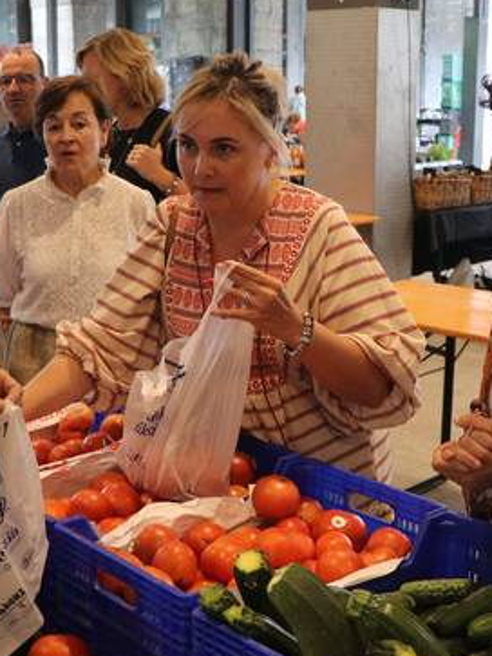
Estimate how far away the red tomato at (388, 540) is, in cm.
170.3
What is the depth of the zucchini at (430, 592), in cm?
144.7
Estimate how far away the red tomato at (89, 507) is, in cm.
186.2
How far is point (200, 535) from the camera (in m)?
1.707
